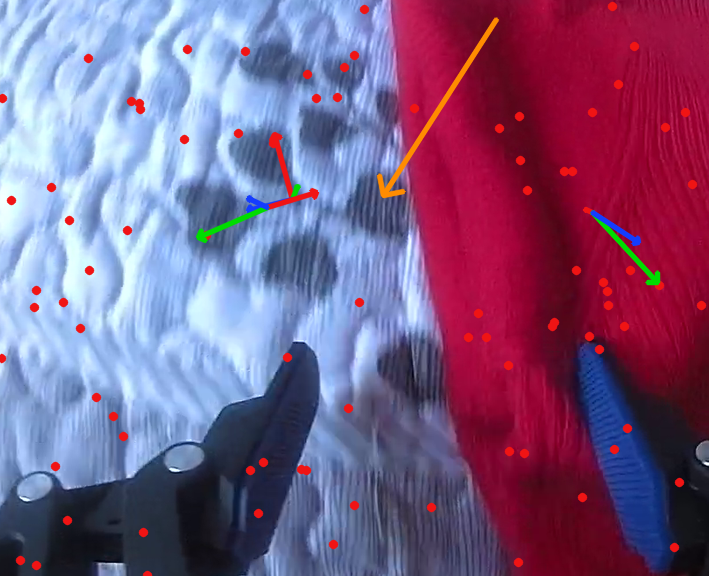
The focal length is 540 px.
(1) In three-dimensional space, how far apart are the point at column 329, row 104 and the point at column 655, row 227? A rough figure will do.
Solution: 106 mm.
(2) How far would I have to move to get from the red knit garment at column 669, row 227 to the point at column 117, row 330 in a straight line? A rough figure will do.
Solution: 149 mm.
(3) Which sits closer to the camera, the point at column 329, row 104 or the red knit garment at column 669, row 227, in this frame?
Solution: The red knit garment at column 669, row 227.
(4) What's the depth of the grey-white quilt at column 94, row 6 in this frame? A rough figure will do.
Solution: 167 mm.
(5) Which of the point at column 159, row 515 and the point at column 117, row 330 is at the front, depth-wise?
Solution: The point at column 159, row 515.
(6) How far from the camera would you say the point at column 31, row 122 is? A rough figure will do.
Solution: 150 mm.
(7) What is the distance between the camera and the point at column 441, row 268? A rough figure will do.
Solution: 143 mm.
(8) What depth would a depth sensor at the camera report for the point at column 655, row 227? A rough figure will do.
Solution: 127 mm.
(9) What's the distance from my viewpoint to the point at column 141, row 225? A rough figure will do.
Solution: 145 mm.
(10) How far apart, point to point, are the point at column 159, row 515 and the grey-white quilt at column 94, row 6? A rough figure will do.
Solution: 179 mm.
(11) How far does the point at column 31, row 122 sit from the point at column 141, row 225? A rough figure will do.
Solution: 58 mm.
